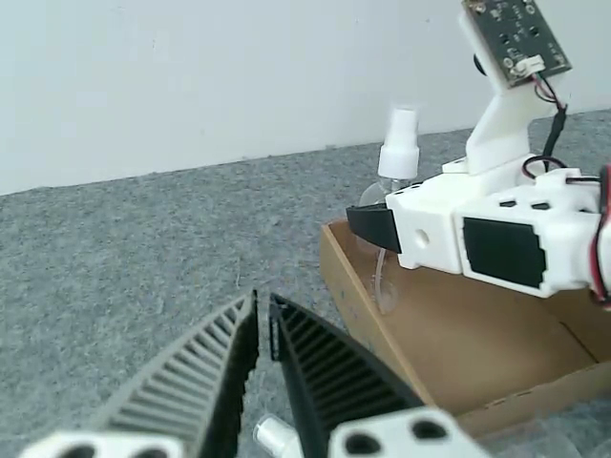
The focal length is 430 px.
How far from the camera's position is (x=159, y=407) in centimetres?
8.3

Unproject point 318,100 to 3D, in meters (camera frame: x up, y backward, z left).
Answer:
(0.159, -0.547, -0.026)

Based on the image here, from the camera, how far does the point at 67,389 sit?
318 millimetres

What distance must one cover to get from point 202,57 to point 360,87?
0.20m

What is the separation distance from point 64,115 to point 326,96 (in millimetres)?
302

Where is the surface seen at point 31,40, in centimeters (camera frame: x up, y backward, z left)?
(18.1, -42.3, 25.8)

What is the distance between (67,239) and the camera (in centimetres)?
42.2

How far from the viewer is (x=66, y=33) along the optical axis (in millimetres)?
427

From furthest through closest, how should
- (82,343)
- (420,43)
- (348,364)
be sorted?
(420,43) > (82,343) > (348,364)

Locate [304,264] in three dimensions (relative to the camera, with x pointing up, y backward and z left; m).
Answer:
(-0.036, -0.413, -0.006)

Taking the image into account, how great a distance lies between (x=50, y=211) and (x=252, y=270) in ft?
0.73

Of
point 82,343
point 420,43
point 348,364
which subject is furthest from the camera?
point 420,43

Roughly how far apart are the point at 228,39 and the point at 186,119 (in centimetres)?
10.6

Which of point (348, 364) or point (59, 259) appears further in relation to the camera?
point (59, 259)

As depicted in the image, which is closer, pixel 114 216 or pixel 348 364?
pixel 348 364

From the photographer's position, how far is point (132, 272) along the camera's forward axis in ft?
1.29

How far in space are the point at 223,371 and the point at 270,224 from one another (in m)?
0.36

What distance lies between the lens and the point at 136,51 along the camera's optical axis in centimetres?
45.3

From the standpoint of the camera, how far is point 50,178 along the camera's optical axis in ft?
1.68

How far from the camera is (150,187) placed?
1.559 feet

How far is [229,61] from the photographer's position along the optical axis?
19.14 inches

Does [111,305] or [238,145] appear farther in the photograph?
[238,145]

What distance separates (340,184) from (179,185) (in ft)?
0.59
